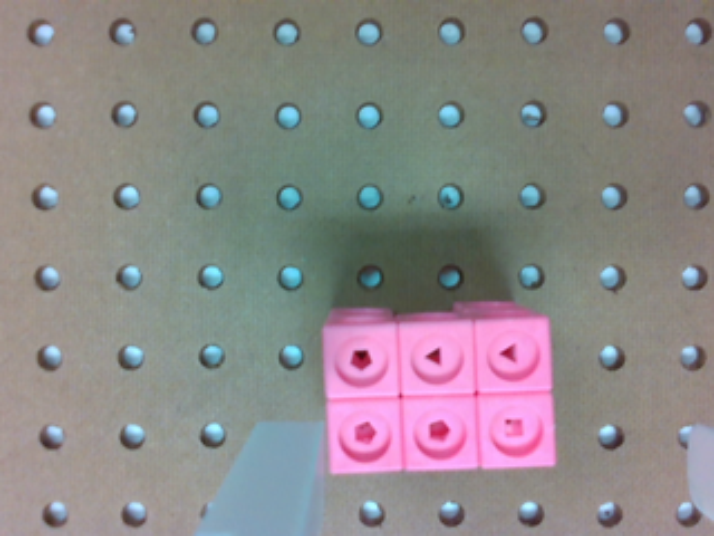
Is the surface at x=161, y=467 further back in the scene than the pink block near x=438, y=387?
Yes.

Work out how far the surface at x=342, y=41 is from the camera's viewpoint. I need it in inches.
8.4 inches.

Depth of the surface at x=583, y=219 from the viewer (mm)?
215 millimeters.

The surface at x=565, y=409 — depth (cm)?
21.8 centimeters.

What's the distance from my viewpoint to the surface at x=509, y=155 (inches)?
8.4 inches.

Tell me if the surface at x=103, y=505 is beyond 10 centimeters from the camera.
Yes.

